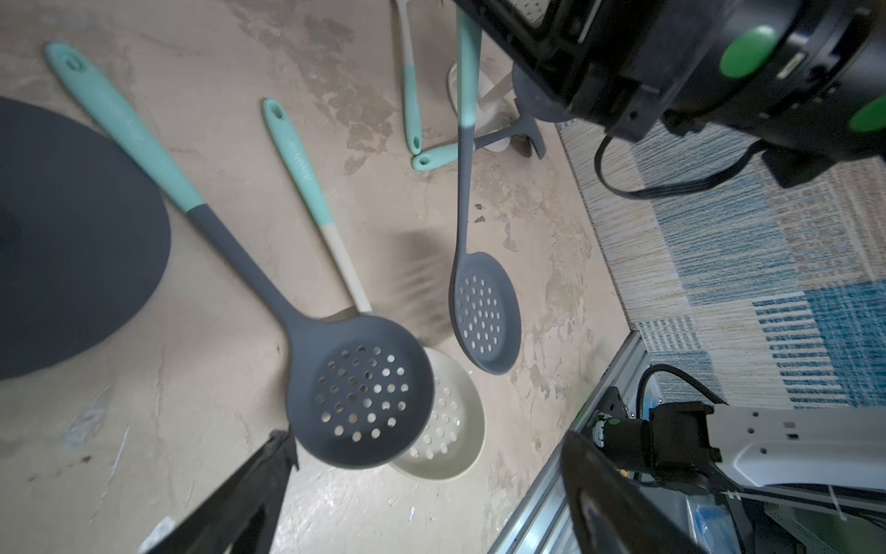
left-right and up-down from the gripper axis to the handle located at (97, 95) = 194 millimetres to the left / 91 millimetres up
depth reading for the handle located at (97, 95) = 181 millimetres
